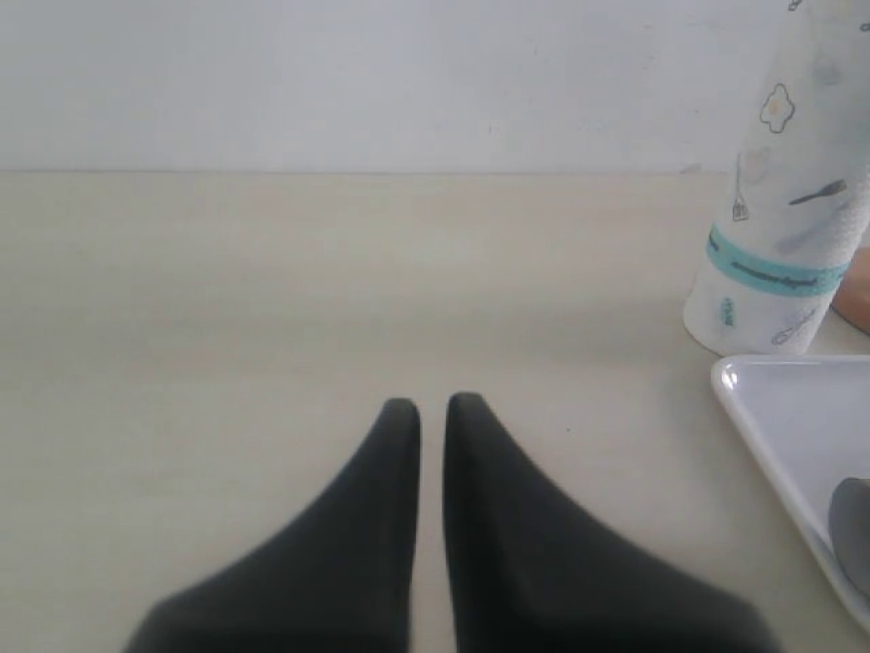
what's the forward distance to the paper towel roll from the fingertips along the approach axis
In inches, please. 10.5in
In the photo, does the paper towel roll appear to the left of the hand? nope
